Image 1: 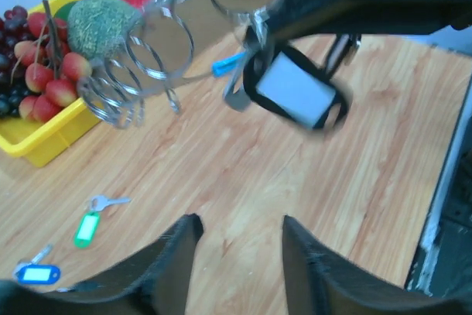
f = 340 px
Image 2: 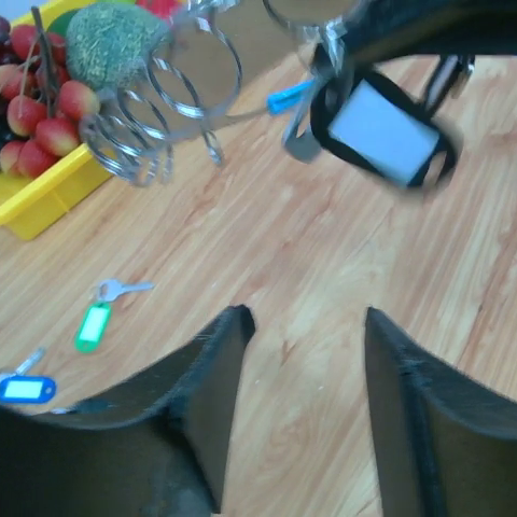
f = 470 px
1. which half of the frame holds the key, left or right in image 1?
Left
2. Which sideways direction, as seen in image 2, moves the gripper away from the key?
Right
